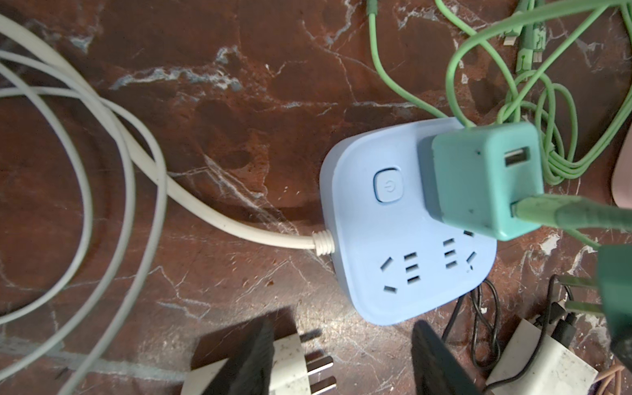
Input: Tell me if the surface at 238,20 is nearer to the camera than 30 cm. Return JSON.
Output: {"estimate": true}
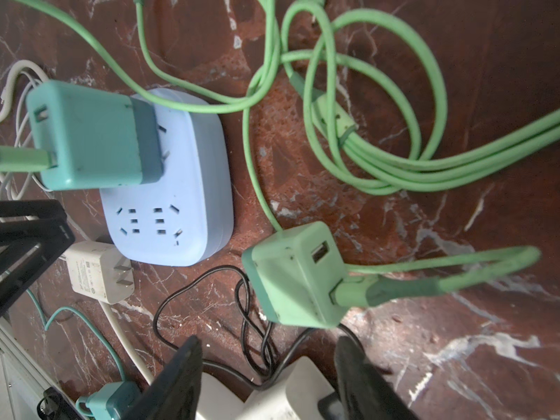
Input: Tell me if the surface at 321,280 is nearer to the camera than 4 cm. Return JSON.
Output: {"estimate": false}
